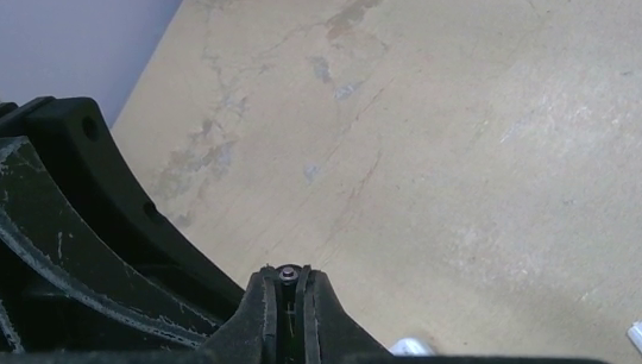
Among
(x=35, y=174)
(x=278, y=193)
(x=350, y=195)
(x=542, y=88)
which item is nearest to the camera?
(x=35, y=174)

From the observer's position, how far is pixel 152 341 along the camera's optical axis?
13.6 cm

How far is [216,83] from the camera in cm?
52.3

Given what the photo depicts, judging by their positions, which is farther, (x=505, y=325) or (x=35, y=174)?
(x=505, y=325)

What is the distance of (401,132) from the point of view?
0.364m

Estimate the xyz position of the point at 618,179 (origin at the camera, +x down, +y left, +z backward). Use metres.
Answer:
(-0.001, -0.154, -0.271)

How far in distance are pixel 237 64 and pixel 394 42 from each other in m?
0.181

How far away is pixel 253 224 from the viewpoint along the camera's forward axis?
0.424 metres

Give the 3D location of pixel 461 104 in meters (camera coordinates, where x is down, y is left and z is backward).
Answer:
(-0.051, -0.092, -0.342)

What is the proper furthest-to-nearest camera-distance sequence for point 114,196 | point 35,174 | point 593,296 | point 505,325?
point 505,325 → point 593,296 → point 114,196 → point 35,174

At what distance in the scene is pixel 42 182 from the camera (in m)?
0.124

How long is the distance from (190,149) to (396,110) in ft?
0.764

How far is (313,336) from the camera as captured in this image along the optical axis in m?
0.090

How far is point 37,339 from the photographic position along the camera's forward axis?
0.131 metres

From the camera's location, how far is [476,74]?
343 millimetres

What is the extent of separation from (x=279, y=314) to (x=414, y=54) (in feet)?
1.020

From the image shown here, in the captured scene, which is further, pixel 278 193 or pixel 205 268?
pixel 278 193

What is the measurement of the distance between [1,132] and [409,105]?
28.1 cm

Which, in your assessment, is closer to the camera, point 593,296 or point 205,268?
point 205,268

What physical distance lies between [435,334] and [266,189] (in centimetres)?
18.7

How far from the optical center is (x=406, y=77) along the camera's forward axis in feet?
1.238

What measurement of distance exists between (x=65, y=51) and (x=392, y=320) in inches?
19.60

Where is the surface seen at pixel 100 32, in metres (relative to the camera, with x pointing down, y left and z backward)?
(-0.179, 0.265, -0.608)
